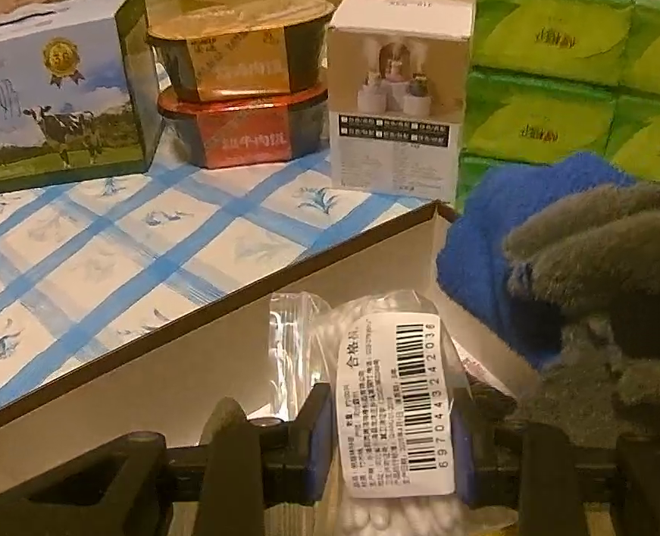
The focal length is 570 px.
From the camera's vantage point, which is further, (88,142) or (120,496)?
(88,142)

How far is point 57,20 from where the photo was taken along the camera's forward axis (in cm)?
53.5

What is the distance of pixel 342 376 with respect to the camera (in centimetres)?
14.7

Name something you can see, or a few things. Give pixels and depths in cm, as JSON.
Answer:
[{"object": "open brown box", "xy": [197, 345], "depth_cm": 33.0}, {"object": "blue-checked cloth", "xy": [29, 264], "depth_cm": 53.9}, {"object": "small white box", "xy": [398, 90], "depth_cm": 51.0}]

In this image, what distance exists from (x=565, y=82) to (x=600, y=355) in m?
0.355

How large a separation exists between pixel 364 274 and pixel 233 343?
0.101 metres

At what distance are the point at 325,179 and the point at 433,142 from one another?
0.446 feet

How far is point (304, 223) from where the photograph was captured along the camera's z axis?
562mm

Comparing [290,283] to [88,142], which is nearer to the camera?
[290,283]

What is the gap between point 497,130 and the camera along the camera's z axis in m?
0.471

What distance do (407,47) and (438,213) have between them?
18.5cm

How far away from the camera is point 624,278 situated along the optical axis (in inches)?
5.48

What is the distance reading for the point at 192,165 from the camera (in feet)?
2.155

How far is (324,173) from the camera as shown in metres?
0.627

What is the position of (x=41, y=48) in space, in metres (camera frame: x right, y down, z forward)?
(-0.326, -0.238, 0.533)

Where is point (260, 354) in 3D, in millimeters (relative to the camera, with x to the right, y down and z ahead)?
(-46, 56, 365)

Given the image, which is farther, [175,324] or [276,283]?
[276,283]

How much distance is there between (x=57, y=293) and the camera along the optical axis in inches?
19.83
